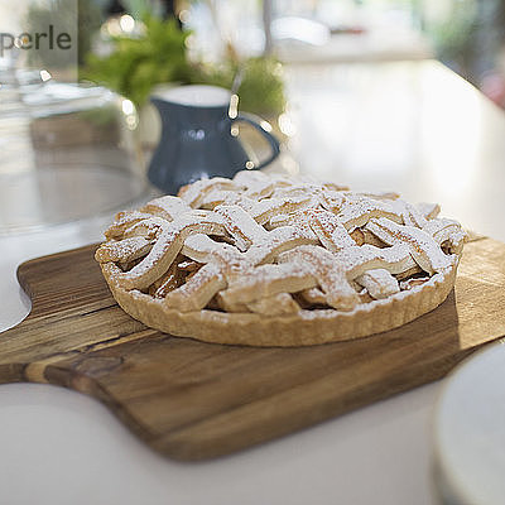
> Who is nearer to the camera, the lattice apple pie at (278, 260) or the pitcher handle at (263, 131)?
lattice apple pie
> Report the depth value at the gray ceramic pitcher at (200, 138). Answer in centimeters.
103.2
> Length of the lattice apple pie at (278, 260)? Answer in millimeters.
253
